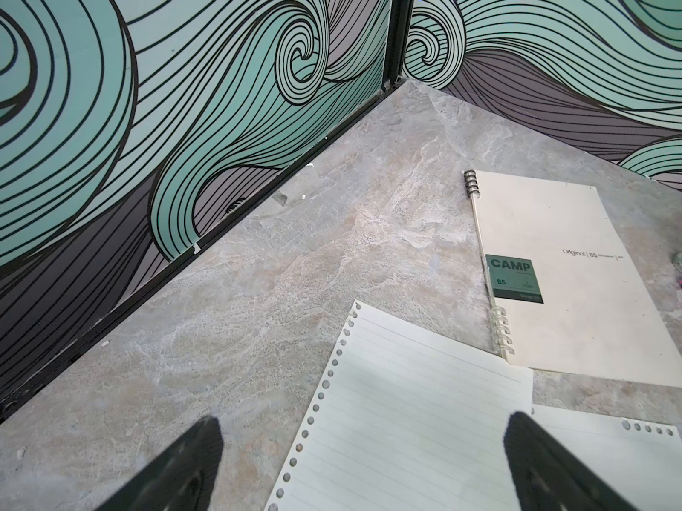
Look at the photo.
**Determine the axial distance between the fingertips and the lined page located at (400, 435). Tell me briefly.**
About 8.6 centimeters.

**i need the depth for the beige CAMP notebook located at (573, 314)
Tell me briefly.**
30.5 centimeters.

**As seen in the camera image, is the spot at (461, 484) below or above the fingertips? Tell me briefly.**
The spot at (461, 484) appears below the fingertips in the camera image.

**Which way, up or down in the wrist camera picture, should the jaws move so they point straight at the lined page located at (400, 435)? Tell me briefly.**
That's a move down.

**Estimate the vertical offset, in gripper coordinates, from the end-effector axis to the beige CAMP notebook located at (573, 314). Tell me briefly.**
Shift 9.8 centimeters down.

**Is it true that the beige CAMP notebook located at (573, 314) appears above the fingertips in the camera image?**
Yes.

